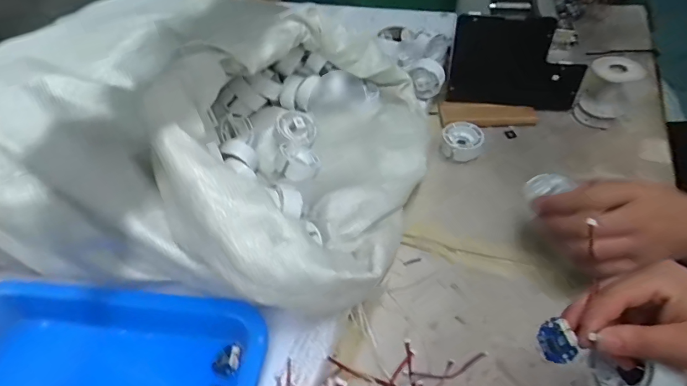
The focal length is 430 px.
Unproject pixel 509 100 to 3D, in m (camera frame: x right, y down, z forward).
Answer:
(0.262, -0.146, 0.684)

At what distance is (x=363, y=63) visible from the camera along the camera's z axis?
0.62 m

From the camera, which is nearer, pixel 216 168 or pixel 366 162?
pixel 216 168

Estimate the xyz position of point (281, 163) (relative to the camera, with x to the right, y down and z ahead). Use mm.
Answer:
(-76, -36, 531)

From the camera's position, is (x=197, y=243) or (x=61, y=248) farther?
(x=61, y=248)

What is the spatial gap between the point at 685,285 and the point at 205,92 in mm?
423

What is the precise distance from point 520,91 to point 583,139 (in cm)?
11.3

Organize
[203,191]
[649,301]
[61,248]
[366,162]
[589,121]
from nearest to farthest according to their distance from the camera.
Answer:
[649,301], [203,191], [61,248], [366,162], [589,121]

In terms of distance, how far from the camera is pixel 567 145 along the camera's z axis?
61.5cm

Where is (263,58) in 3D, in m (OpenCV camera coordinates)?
(-0.097, -0.163, 0.523)

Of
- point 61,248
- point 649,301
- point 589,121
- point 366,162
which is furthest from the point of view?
point 589,121

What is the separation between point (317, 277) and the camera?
357mm

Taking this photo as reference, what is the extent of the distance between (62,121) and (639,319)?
1.664 ft

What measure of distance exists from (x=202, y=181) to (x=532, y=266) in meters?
0.35

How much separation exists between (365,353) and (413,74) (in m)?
0.41

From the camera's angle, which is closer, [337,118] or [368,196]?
[368,196]

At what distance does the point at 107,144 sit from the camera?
0.42 meters

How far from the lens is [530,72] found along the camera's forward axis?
2.033 feet

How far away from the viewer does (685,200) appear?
0.40m

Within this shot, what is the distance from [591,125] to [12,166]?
0.70 m

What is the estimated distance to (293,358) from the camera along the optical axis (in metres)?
0.40

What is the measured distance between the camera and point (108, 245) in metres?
0.42

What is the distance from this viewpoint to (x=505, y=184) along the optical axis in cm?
60.0
